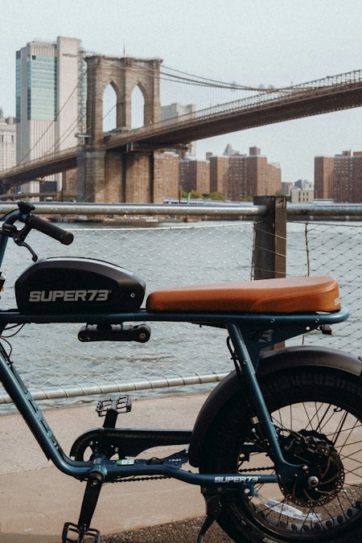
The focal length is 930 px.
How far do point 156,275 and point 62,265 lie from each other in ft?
65.2

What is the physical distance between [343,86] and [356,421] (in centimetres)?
3412

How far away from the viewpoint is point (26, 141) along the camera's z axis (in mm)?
67270

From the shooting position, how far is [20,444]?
3.96 metres

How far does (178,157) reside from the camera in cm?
5044

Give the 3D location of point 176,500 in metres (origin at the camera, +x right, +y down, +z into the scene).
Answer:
(-0.02, 0.83, 3.38)

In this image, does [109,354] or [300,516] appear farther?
[109,354]

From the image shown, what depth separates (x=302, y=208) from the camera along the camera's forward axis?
510cm

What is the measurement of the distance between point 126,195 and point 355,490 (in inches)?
1736

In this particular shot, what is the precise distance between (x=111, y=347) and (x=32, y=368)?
5.27 feet

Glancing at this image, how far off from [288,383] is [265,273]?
2157 millimetres

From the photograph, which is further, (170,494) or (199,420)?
(170,494)

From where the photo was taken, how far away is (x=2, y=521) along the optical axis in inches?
121

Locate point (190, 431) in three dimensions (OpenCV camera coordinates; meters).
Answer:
(0.03, 0.49, 2.87)

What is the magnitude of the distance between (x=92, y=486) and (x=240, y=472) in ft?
1.47

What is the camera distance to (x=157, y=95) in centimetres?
6153

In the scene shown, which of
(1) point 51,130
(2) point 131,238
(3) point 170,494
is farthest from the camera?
(1) point 51,130

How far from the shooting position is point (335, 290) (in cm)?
284

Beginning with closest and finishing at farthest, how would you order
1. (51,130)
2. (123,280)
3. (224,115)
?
(123,280)
(224,115)
(51,130)

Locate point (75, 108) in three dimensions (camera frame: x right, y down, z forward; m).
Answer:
(-8.49, -13.11, 74.00)

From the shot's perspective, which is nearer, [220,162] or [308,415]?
[308,415]

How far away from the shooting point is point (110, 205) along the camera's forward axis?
465cm

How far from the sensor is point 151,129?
148 feet
